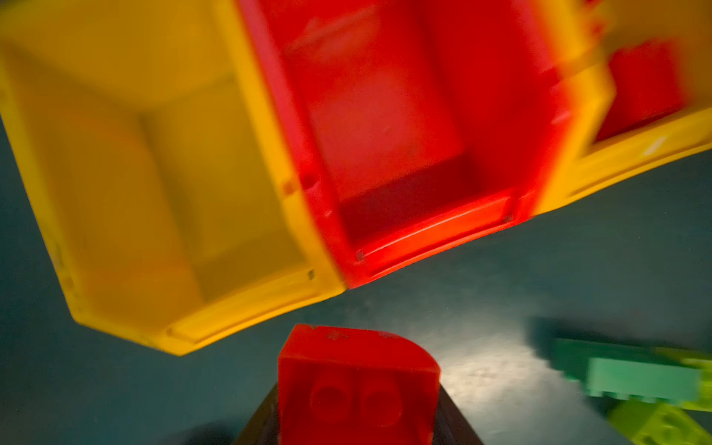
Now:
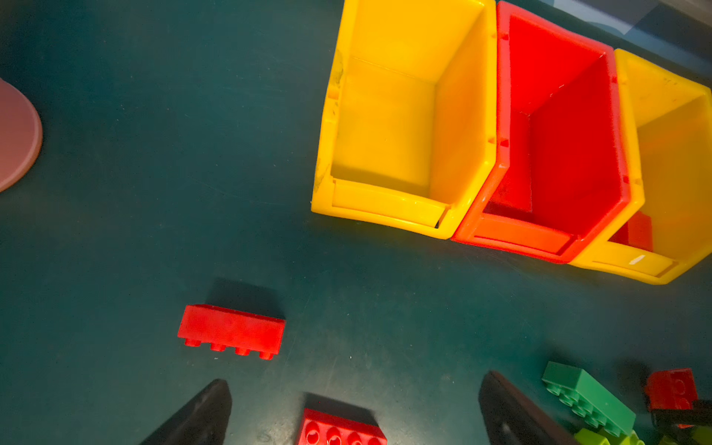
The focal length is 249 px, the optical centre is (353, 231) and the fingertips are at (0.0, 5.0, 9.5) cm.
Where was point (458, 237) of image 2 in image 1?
[354, 284]
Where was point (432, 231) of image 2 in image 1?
[318, 298]
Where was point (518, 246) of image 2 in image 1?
[439, 246]
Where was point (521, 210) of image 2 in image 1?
[446, 159]
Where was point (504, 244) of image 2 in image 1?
[417, 256]
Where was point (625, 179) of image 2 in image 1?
[554, 76]
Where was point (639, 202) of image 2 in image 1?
[598, 102]
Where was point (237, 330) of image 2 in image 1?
out of view
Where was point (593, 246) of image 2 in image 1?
[557, 182]
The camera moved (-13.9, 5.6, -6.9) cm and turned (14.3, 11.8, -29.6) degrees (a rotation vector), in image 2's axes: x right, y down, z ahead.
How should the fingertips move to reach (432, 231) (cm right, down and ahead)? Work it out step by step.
In image 1: (318, 298)
Lens distortion: small
Corrected for the turn = (318, 298) rotated by (-14.3, -11.8, 29.6) degrees = (207, 329)
Parallax in x = 207 - 432 = -225 px
Pixels from centre = 207 - 353 = -146 px
Depth = (focal length * move right - pixels from centre * move ahead) / parallax = (249 * (-13.9) - (-146) * (-6.9)) / (-225) = (-3461.1 - 1007.4) / (-225) = -4468.5 / (-225) = 19.9 cm
Right of the camera = (x - centre x) * depth / focal length = (432 - 353) * 19.9 / 249 = 6.3 cm
Down from the camera = (y - centre y) * depth / focal length = (231 - 231) * 19.9 / 249 = 0.0 cm
From the fingertips = (right, down, depth) - fingertips = (6.3, 0.0, 19.9) - (0.0, 5.0, 9.5) = (6.3, -5.0, 10.4) cm
Between the fingers? no
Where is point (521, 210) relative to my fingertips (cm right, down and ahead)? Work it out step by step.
In image 1: (446, 159)
Lens distortion: small
Corrected for the turn = (446, 159) rotated by (-14.3, -11.8, 29.6) degrees = (398, 261)
Parallax in x = 398 - 521 = -123 px
Pixels from centre = 398 - 353 = 45 px
Depth = (focal length * move right - pixels from centre * move ahead) / parallax = (249 * (-13.9) - 45 * (-6.9)) / (-123) = (-3461.1 - (-310.5)) / (-123) = -3150.6 / (-123) = 25.6 cm
Right of the camera = (x - centre x) * depth / focal length = (521 - 353) * 25.6 / 249 = 17.3 cm
Down from the camera = (y - centre y) * depth / focal length = (210 - 231) * 25.6 / 249 = -2.2 cm
From the fingertips = (right, down, depth) - fingertips = (17.3, -2.2, 25.6) - (0.0, 5.0, 9.5) = (17.3, -7.2, 16.1) cm
Between the fingers? no
